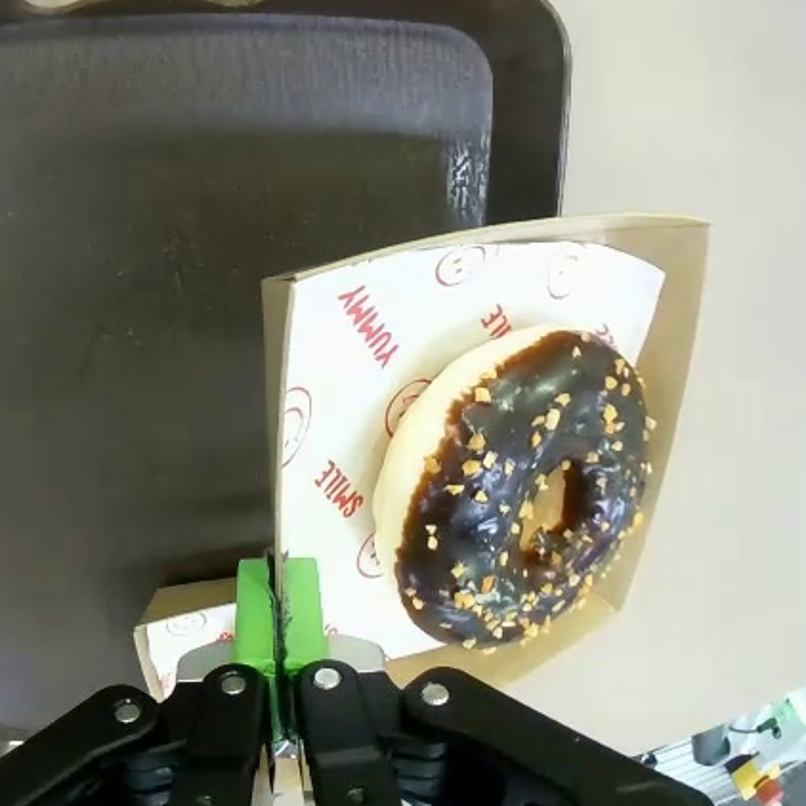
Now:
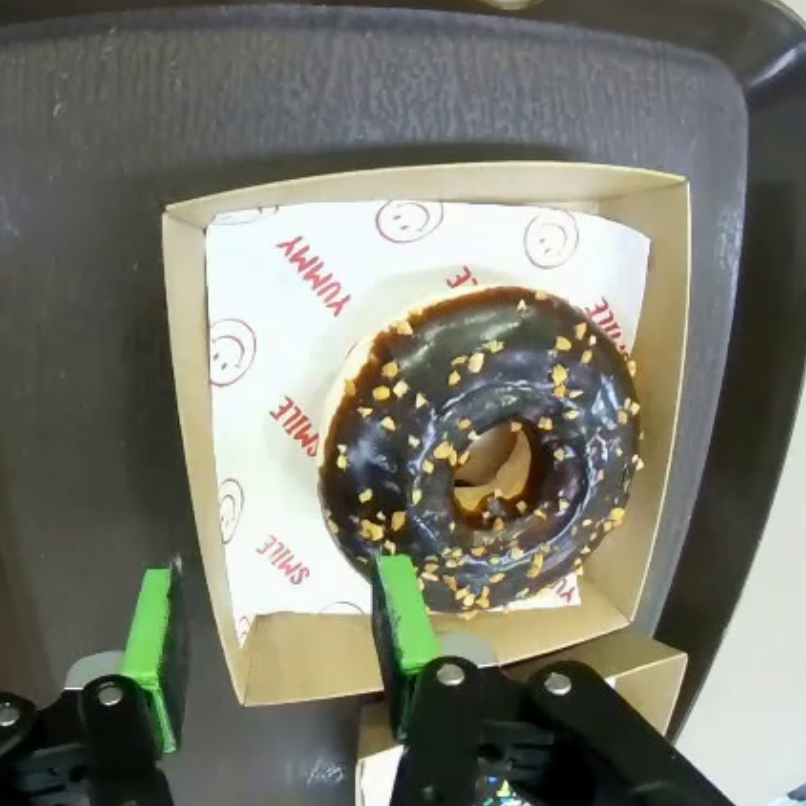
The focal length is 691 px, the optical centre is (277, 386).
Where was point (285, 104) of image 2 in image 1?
[57, 96]
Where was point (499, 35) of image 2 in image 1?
[230, 28]
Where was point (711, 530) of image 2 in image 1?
hidden
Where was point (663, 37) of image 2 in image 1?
[392, 15]
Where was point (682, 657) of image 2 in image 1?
hidden
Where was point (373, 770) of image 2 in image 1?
[154, 642]
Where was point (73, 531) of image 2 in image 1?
out of view
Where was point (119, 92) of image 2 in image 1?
out of view
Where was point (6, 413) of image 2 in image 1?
out of view
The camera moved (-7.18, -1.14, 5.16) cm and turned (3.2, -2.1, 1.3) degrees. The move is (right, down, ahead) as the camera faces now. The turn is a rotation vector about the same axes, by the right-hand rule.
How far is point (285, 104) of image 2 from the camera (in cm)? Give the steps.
Match in image 1: (57, 96)
Lens distortion: too large to triangulate
Depth by eye: about 17.1 cm
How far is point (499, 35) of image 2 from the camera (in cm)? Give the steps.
Match in image 1: (230, 28)
Lens distortion: too large to triangulate
Depth by eye: about 16.8 cm
